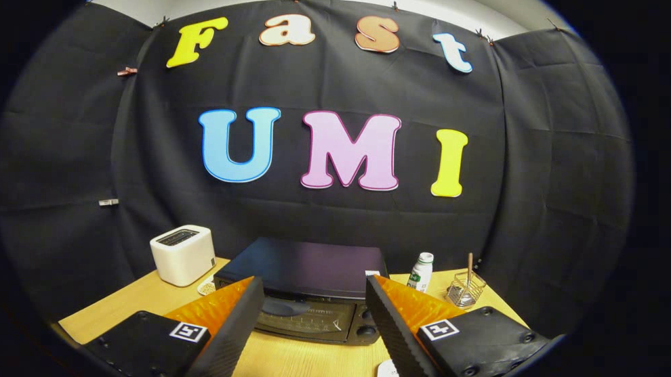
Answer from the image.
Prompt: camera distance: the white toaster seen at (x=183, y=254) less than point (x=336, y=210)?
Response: yes

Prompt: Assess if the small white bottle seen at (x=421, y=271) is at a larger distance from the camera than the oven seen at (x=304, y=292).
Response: yes

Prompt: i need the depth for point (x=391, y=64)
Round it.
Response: 78 centimetres

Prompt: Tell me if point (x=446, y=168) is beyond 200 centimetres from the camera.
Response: no

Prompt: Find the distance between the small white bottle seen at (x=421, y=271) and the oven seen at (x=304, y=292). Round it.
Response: 31 centimetres

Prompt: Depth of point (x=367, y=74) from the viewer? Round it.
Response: 78 centimetres

